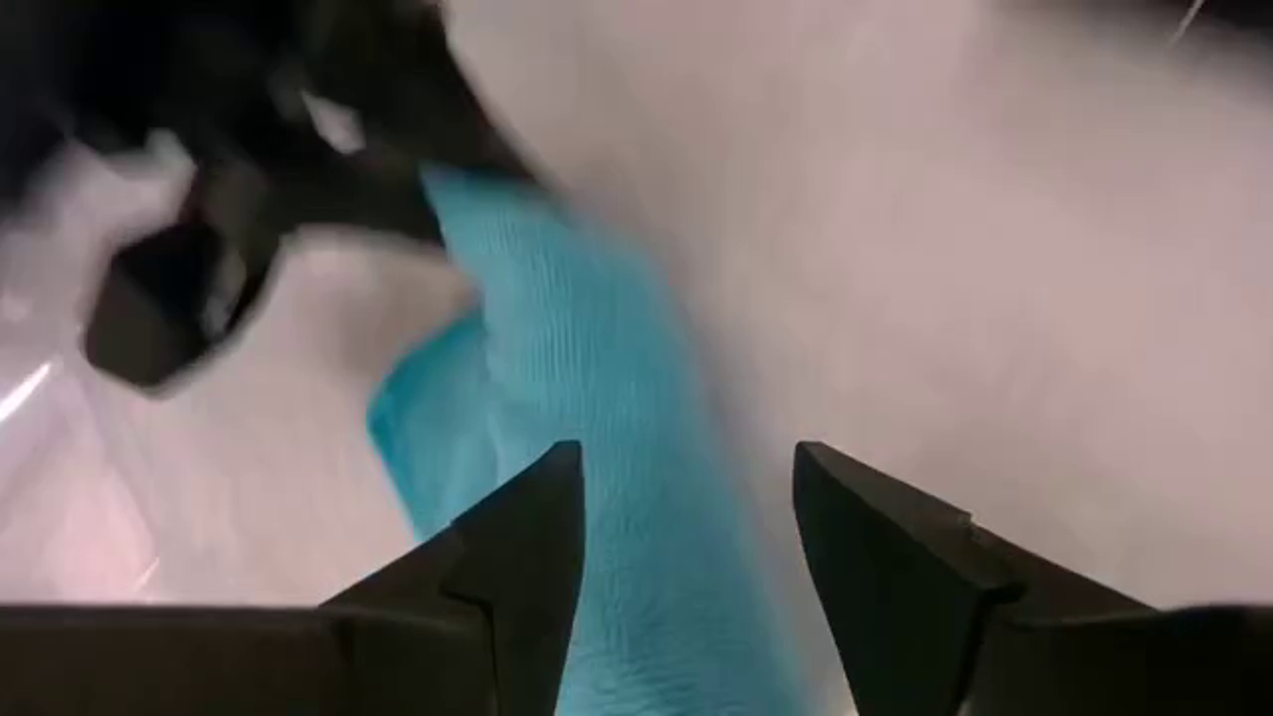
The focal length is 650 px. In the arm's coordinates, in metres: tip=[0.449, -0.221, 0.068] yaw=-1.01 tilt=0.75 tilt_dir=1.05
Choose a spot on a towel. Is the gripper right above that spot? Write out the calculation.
Towel: pixel (599, 378)
Spot straight below the gripper: (778, 505)
Gap right in the picture ≈ -0.042 m
Gap up in the picture ≈ 0.033 m
Picture right, in the arm's axes = (cos(yaw), sin(yaw)) = (cos(-1.01), sin(-1.01)) = (0.532, -0.847)
Picture up, in the arm's axes = (-sin(yaw), cos(yaw)) = (0.847, 0.532)
Move = gap right × picture right + gap up × picture up = -0.042 × (0.532, -0.847) + 0.033 × (0.847, 0.532) = (0.006, 0.053) m
Goal = tip + move = (0.449, -0.221) + (0.006, 0.053) = (0.455, -0.168) m
Distance to move = √(0.006² + 0.053²) = 0.053 m
Lined up (within 0.02 m)? 0.053 ≥ 0.02, so no
